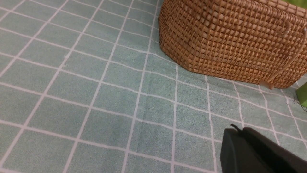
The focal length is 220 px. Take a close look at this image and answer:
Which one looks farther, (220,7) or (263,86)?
(263,86)

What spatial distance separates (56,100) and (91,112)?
0.038 metres

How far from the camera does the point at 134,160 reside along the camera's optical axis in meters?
0.207

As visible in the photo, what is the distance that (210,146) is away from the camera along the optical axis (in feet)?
0.803

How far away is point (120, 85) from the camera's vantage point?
0.871 feet

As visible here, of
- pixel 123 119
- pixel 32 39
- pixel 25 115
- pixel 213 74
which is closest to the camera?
pixel 25 115

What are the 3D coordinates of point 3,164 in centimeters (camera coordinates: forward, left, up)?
(17.1, 12.0, -5.9)

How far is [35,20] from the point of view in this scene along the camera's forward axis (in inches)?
11.73

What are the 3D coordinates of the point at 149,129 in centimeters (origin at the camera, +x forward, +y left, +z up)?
(23.6, 0.6, -4.4)

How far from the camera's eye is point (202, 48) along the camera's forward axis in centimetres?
29.7

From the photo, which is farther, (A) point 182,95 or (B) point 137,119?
(A) point 182,95

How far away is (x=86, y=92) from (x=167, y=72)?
11.9 centimetres

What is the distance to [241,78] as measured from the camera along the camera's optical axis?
34.3 cm

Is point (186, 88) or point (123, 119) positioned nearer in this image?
point (123, 119)

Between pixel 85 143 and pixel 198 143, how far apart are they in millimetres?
120

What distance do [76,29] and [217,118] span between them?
0.759 feet

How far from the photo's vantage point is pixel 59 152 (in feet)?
0.624

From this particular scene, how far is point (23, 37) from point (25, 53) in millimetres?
29

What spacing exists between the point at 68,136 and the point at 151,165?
8.2cm

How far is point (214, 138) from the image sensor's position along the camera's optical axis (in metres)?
0.255

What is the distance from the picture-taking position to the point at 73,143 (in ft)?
0.655

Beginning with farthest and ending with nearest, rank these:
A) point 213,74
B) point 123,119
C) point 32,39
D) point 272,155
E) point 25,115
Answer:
point 213,74, point 32,39, point 123,119, point 25,115, point 272,155

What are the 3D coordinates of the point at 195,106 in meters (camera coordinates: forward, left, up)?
(0.281, -0.052, -0.022)
